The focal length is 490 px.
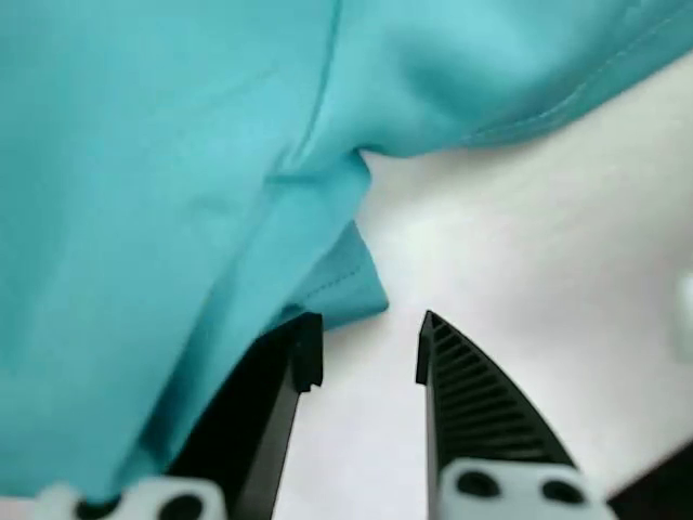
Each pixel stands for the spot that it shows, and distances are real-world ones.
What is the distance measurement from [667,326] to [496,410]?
0.083 m

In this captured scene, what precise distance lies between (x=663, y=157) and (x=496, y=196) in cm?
4.0

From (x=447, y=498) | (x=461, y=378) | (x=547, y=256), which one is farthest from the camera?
(x=547, y=256)

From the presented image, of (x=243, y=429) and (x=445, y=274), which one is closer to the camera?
(x=243, y=429)

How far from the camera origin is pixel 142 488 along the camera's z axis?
7.2 centimetres

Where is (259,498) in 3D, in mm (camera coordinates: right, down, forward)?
(-15, 42, 85)

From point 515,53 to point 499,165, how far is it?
1.08 inches

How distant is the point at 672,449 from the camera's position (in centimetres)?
16.7

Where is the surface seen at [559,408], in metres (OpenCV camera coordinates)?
(0.069, 0.049, 0.160)

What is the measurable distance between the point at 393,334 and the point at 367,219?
0.038 meters

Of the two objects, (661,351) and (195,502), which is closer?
(195,502)

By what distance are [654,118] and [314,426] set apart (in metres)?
0.133

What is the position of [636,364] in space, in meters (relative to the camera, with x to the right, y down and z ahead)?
(0.088, 0.032, 0.150)

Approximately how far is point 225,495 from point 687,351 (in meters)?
0.140

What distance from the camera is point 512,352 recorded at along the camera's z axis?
5.88 inches

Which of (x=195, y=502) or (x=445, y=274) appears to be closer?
(x=195, y=502)

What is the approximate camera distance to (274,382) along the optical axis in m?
0.103

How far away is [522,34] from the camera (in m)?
0.102

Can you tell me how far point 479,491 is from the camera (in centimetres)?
7.4

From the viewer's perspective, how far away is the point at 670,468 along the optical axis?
0.171 m

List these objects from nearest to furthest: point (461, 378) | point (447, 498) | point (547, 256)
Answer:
point (447, 498) → point (461, 378) → point (547, 256)

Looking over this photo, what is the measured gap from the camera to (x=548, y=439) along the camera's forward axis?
8.3 cm

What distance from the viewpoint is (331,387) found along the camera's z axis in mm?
158
